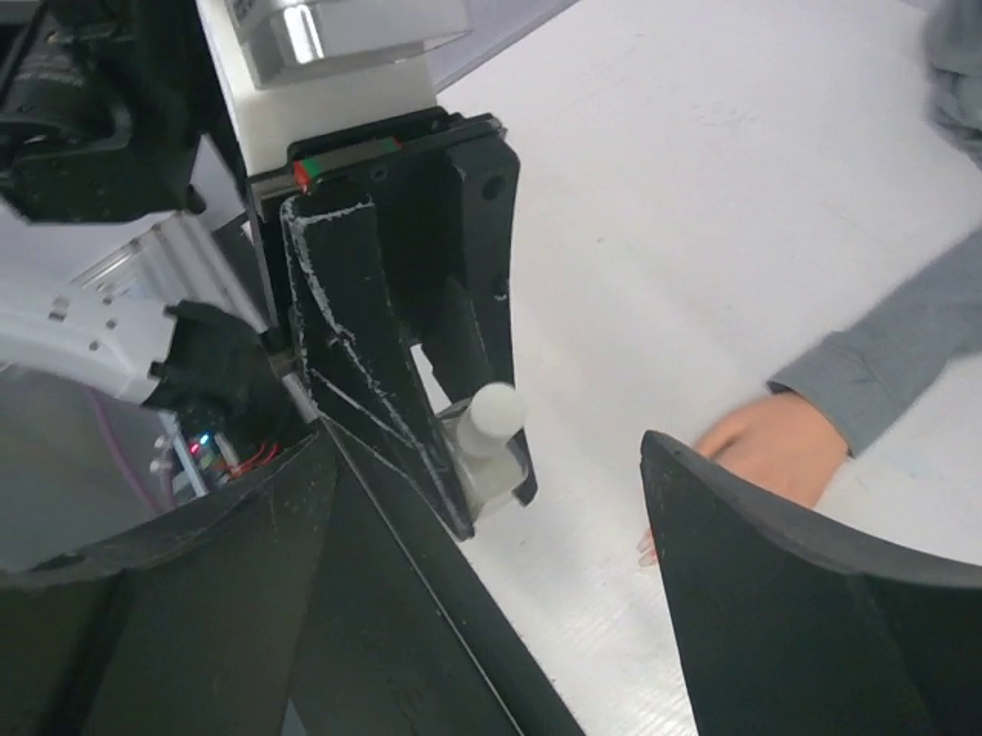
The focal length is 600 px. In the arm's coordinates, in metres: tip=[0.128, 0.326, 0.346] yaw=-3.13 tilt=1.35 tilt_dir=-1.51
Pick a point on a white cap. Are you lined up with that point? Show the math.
White cap: at (493, 420)
Spot straight below the gripper: (575, 595)
Offset right in the picture ≈ -0.001 m
Offset up in the picture ≈ 0.012 m
Picture right, in the arm's axes = (cos(yaw), sin(yaw)) = (cos(-3.13), sin(-3.13)) = (-1.000, -0.012)
Picture up, in the arm's axes = (-sin(yaw), cos(yaw)) = (0.012, -1.000)
Move = offset right × picture right + offset up × picture up = -0.001 × (-1.000, -0.012) + 0.012 × (0.012, -1.000) = (0.001, -0.012) m
Goal = tip + move = (0.128, 0.326) + (0.001, -0.012) = (0.129, 0.314) m
Distance to move = √(0.001² + (-0.012)²) = 0.012 m
Lined up (within 0.02 m)? 0.012 < 0.02, so yes
